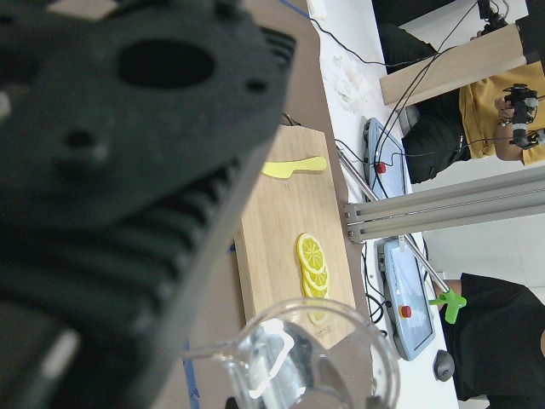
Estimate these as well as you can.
Depth estimate for pixel [125, 376], please. Report lengths in m. Return JSON. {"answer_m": 0.071}
Who's closer to the camera, pixel [230, 146] or pixel [366, 98]? Return JSON. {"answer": "pixel [230, 146]"}
Compute the depth of pixel [136, 153] in camera coordinates. Report lengths in m. Return JSON. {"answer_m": 0.073}
